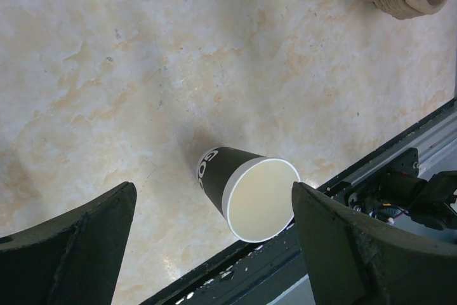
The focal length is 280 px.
How much lateral travel brings the tool tip in line with the cup?
[1] left: 3 centimetres
[2] right: 3 centimetres
Answer:
2
How far is the cup in front of your fingers, counting only the direction they point?
[1] 10 centimetres
[2] 6 centimetres
Answer:
2
